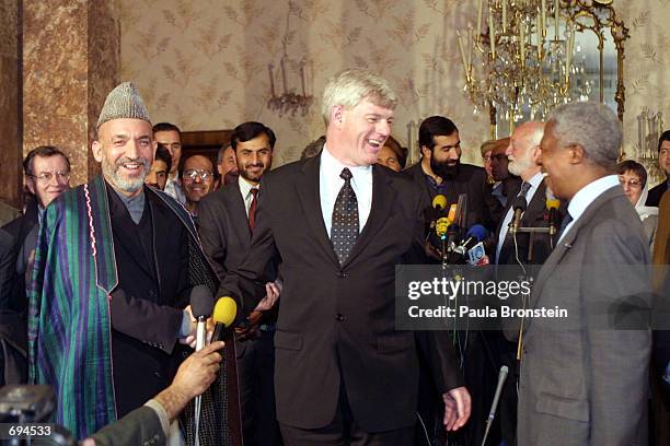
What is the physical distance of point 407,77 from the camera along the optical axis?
860 cm

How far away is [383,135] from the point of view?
318 cm

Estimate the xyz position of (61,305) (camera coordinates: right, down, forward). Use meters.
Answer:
(-0.90, 0.27, 3.14)

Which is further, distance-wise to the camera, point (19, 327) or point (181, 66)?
point (181, 66)

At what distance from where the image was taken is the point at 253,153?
5.22 metres

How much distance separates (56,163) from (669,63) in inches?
215

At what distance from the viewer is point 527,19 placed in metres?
7.41

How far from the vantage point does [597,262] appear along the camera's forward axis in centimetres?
278

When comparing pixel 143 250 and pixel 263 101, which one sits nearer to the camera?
pixel 143 250

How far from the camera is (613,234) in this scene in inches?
109

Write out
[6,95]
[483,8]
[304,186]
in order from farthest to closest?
[483,8] → [6,95] → [304,186]

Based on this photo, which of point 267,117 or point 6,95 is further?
point 267,117

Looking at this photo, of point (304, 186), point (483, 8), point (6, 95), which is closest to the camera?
point (304, 186)

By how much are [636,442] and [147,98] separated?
7.32 m

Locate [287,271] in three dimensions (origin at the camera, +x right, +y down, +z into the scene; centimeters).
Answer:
(-16, 16, 319)

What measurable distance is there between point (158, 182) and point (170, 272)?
222 cm

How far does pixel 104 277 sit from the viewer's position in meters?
3.15

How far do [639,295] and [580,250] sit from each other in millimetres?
217

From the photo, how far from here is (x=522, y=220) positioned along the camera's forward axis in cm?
465

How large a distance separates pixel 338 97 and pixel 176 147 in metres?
3.33

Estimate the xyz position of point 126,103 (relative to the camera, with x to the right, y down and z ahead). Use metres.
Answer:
(-0.73, -0.42, 3.35)

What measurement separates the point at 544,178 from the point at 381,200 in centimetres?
177

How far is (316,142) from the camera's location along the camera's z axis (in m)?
5.65
